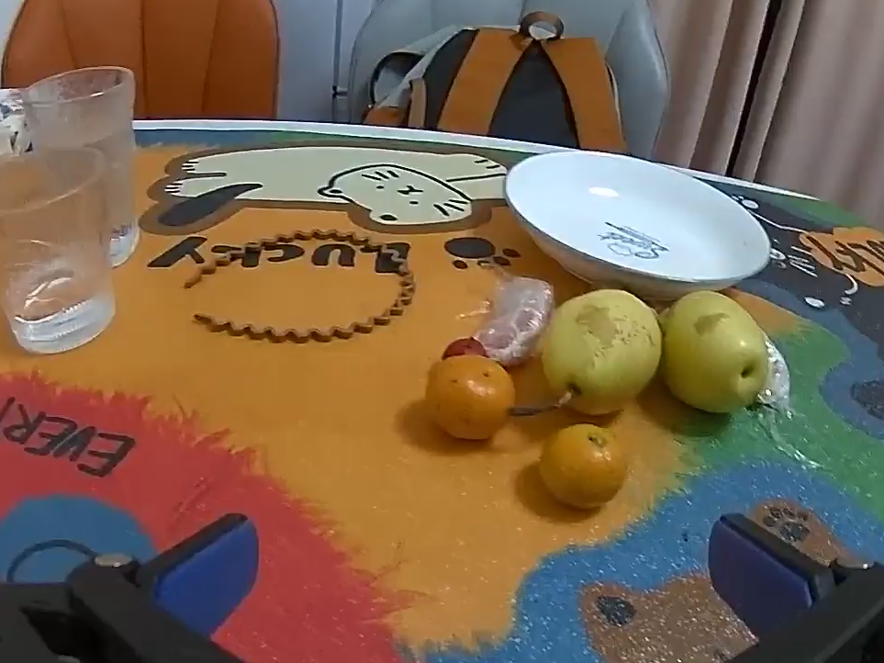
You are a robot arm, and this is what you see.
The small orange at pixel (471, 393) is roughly 4.2 cm across.
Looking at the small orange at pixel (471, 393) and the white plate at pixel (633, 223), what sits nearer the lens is the small orange.
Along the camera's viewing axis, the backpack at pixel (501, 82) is 88.5 cm out.
